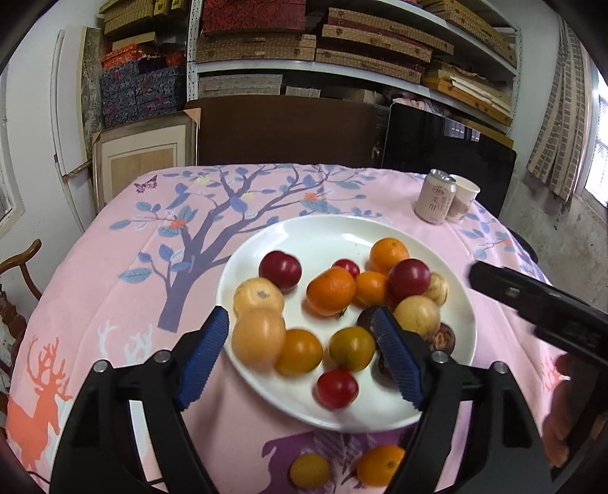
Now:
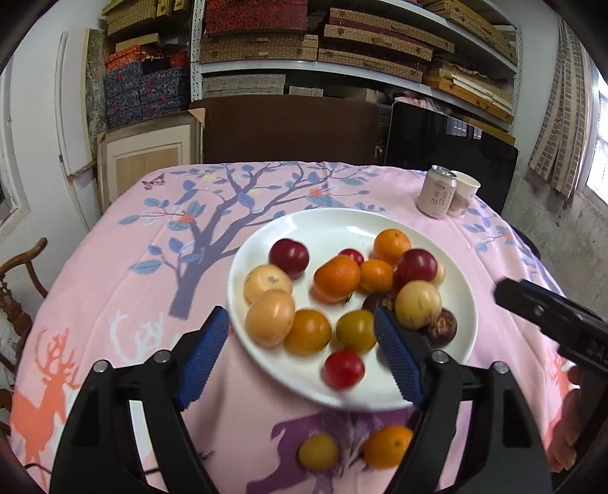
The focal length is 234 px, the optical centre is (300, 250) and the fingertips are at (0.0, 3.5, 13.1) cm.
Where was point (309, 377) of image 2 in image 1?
[299, 398]
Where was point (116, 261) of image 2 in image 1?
[106, 268]
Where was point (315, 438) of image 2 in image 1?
[307, 457]
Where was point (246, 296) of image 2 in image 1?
[235, 310]
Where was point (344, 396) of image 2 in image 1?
[337, 416]
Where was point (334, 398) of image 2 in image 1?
[326, 418]
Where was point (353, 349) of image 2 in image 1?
[347, 367]
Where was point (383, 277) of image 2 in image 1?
[380, 290]
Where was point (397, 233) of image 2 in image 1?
[395, 242]
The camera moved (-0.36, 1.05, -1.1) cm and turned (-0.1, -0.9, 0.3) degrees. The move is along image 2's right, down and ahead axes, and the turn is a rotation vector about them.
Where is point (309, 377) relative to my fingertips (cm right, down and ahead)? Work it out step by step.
Match in image 1: (299, 398)
Lens distortion: too large to triangulate
Estimated depth ≈ 15.7 cm
Right of the camera ≈ 0.7 cm
Down from the camera ≈ 9.6 cm
Offset = (right, down, depth) - fingertips = (0.7, 9.6, 15.7) - (0.0, 3.5, 13.1) = (0.7, 6.1, 2.6) cm
Between the fingers? no
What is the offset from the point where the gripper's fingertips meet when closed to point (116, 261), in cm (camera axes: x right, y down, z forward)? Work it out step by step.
Match in image 1: (106, 268)
Lens distortion: too large to triangulate
Estimated depth ≈ 24.0 cm
Right of the camera ≈ -24.4 cm
Down from the camera ≈ 1.5 cm
Offset = (right, down, depth) - fingertips = (-24.4, 1.5, 24.0) - (0.0, 3.5, 13.1) = (-24.4, -2.0, 10.9) cm
Between the fingers? no
